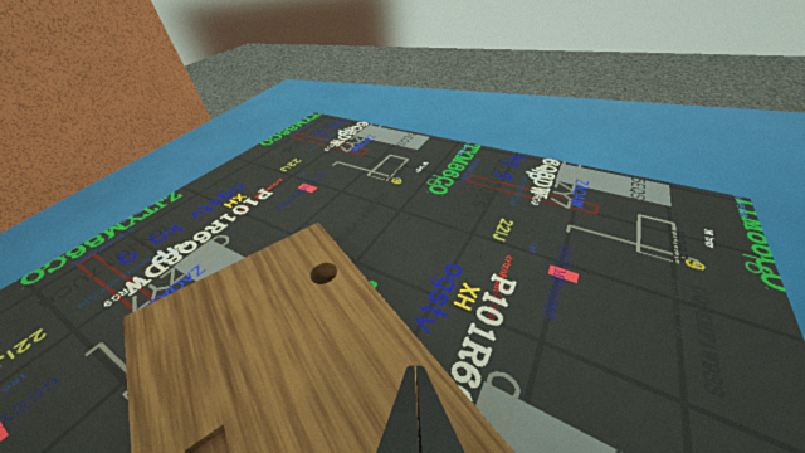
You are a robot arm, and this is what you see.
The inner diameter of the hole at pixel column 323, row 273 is 14 millimeters.
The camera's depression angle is 43°.
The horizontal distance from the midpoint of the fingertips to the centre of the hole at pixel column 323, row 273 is 73 millimeters.
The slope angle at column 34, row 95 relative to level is 90°.
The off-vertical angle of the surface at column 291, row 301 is 90°.
